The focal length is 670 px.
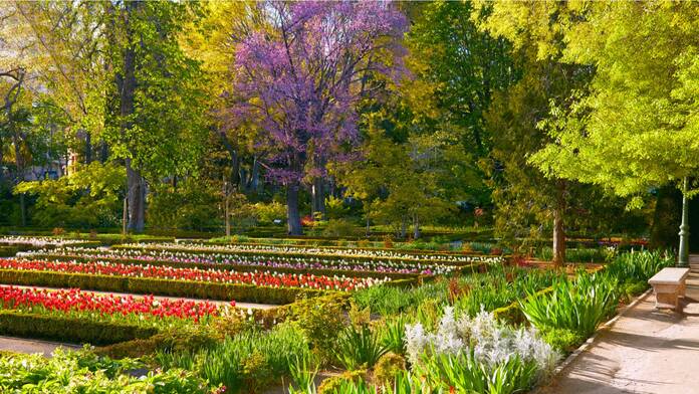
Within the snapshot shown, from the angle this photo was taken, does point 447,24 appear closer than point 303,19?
No

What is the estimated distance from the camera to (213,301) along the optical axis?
13.0 meters

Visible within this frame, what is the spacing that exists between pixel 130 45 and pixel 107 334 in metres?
18.6

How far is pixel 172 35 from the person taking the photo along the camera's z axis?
26047 mm

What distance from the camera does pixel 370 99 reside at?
114ft

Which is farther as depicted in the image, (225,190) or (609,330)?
(225,190)

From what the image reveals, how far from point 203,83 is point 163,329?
20.7 metres

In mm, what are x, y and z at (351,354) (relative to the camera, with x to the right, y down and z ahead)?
(16, 1673, 7098)

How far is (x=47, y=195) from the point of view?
3356 cm

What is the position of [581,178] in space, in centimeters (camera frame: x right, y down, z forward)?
(507, -40, 1453)

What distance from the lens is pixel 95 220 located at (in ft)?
109

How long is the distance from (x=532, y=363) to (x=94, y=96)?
21.7 m

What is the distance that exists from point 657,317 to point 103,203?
28.7m

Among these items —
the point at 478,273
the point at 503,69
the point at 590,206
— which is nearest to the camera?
the point at 478,273

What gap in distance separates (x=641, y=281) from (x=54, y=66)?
2257 centimetres

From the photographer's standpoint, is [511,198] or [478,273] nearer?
[478,273]

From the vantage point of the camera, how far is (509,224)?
1897 cm

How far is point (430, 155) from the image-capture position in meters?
27.7

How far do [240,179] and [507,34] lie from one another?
30.3 m

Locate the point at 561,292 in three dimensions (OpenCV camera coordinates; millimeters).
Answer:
(2887, 1303, 9062)

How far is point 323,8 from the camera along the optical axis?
28672 mm

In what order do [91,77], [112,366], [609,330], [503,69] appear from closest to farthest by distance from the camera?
[112,366] → [609,330] → [91,77] → [503,69]

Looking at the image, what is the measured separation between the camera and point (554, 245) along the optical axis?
18.2 meters
